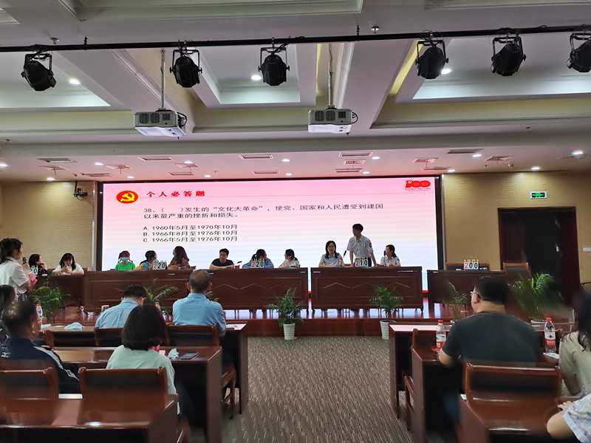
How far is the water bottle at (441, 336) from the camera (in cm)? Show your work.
Endpoints: (438, 319), (438, 351)
Actual span ≈ 22.0 cm
Span in the image = 351 - 319 = 32 px
Focal length ≈ 440 px
Distance from the camera = focal length * actual span / span in the image = 440 * 22.0 / 32 = 302.5 cm
